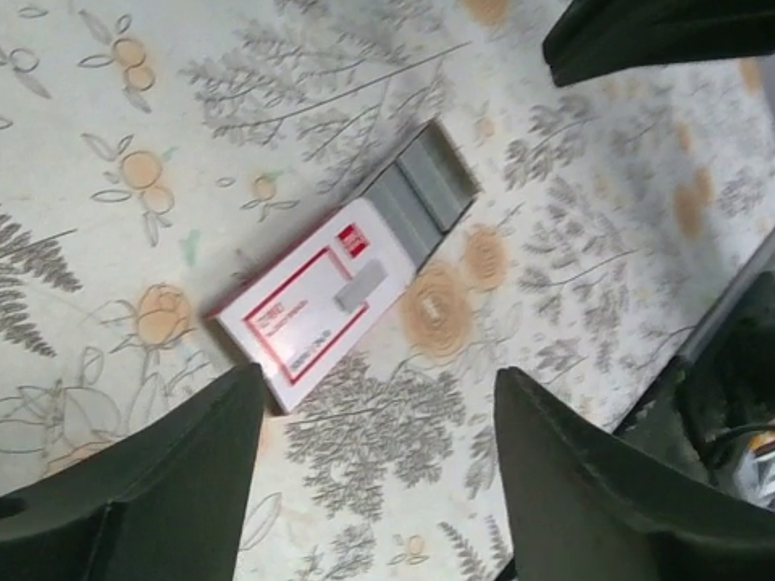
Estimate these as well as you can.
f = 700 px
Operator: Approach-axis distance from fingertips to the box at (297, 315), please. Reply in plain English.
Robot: 5.4 cm or so.
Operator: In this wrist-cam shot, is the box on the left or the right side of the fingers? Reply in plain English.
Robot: Looks like left.
